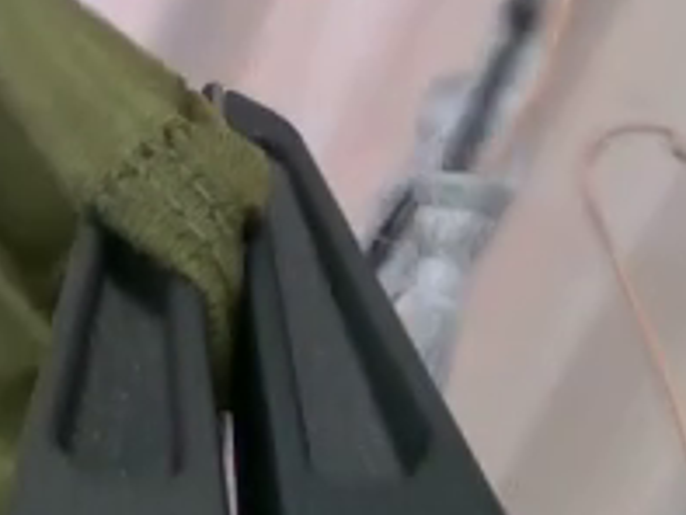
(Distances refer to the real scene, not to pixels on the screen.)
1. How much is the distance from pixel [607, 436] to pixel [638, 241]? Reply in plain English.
The distance is about 0.7 ft.
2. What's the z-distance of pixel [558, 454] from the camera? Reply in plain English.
The depth is 4.3 ft.
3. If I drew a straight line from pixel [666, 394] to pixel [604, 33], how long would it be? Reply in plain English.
It comes to 1.2 ft.
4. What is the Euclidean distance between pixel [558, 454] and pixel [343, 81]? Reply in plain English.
~1.6 ft
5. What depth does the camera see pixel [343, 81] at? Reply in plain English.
Estimated at 4.6 ft.
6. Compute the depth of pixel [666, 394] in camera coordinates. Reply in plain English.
Its depth is about 4.0 ft.
